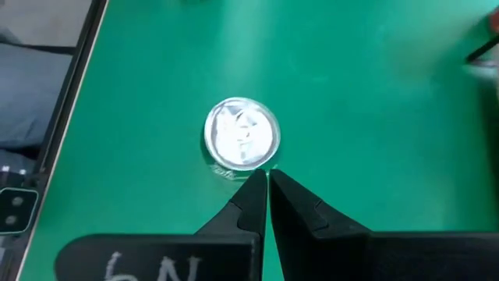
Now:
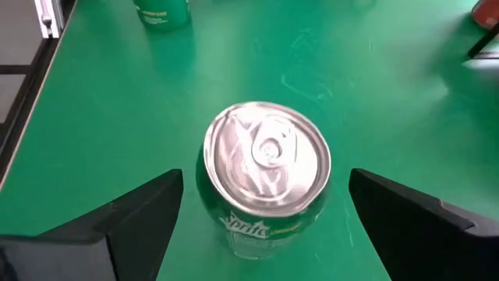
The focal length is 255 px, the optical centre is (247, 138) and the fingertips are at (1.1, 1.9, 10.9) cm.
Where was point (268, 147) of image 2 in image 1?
[242, 130]
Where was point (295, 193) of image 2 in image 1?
[252, 158]
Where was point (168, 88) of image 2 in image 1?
[195, 56]
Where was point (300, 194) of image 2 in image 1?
[255, 160]
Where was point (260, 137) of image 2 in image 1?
[239, 122]
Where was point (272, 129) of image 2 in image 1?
[247, 119]
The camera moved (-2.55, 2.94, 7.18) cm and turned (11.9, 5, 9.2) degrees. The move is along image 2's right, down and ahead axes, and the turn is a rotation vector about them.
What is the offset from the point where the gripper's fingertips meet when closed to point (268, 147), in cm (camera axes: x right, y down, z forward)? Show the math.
In image 1: (242, 130)
Lens distortion: small
With the camera's turn undone = (242, 130) rotated by (-11.9, -5, -9.2) degrees = (222, 186)
Parallax in x = 222 - 268 = -46 px
Pixels from centre = 222 - 247 = -25 px
Depth = (focal length × move right - pixels from centre × move ahead) / parallax = (255 × (-2.55) - (-25) × 7.18) / (-46) = (-650.25 - (-179.5)) / (-46) = -470.75 / (-46) = 10.2 cm
Right of the camera = (x - centre x) × depth / focal length = (268 - 247) × 10.2 / 255 = 0.8 cm
Down from the camera = (y - centre y) × depth / focal length = (147 - 138) × 10.2 / 255 = 0.4 cm
From the fingertips = (right, down, depth) - fingertips = (0.8, 0.4, 10.2) - (1.1, 1.9, 10.9) = (-0.3, -1.5, -0.7) cm
If I closed now, would that point be between the fingertips? maybe
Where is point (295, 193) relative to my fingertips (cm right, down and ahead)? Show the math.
In image 1: (252, 158)
Lens distortion: small
With the camera's turn undone = (252, 158) rotated by (-11.9, -5, -9.2) degrees = (237, 214)
Parallax in x = 237 - 295 = -58 px
Pixels from centre = 237 - 247 = -10 px
Depth = (focal length × move right - pixels from centre × move ahead) / parallax = (255 × (-2.55) - (-10) × 7.18) / (-58) = (-650.25 - (-71.8)) / (-58) = -578.45 / (-58) = 10.0 cm
Right of the camera = (x - centre x) × depth / focal length = (295 - 247) × 10.0 / 255 = 1.9 cm
Down from the camera = (y - centre y) × depth / focal length = (193 - 138) × 10.0 / 255 = 2.2 cm
From the fingertips = (right, down, depth) - fingertips = (1.9, 2.2, 10.0) - (1.1, 1.9, 10.9) = (0.8, 0.3, -0.9) cm
If I closed now, would that point be between the fingertips? yes
